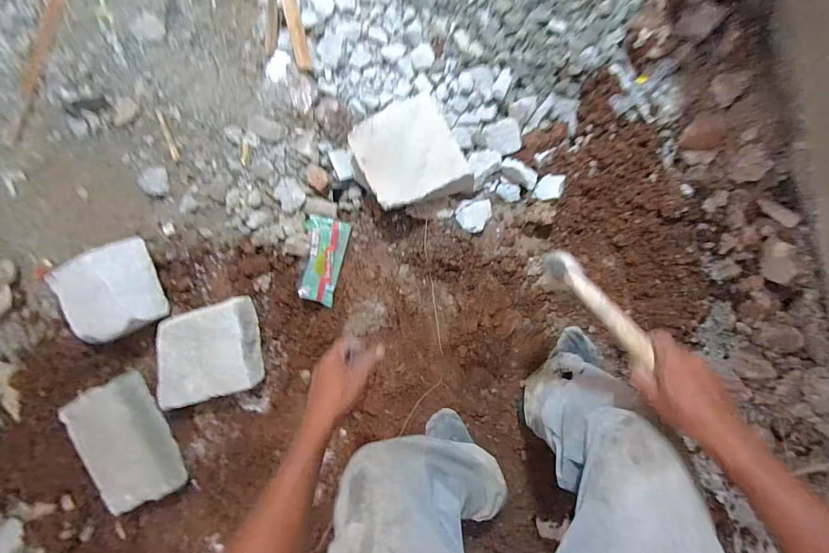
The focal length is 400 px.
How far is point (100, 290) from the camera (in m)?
0.91
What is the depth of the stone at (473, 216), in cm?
89.3
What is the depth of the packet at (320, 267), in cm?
94.0
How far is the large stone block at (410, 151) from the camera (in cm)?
85.5
